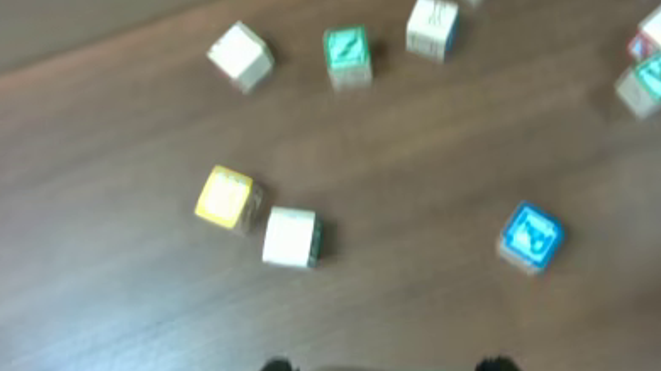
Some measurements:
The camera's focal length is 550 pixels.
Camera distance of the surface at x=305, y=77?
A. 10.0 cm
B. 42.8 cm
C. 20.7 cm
B.
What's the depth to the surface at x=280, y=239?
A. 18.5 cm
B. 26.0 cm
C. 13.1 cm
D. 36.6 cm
D.
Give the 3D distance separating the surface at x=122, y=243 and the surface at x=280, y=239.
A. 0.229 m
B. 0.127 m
B.
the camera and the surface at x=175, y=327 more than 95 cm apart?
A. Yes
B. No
B.
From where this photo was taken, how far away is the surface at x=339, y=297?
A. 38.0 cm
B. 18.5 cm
A.
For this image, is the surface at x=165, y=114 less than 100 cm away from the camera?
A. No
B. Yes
B.
